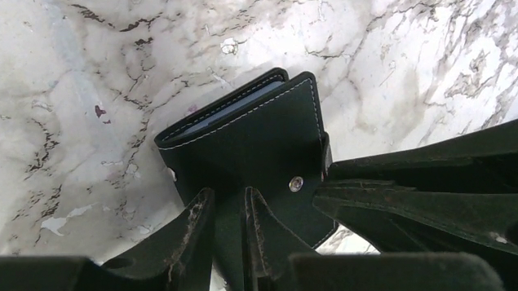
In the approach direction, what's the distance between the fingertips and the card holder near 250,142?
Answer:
0.023 m
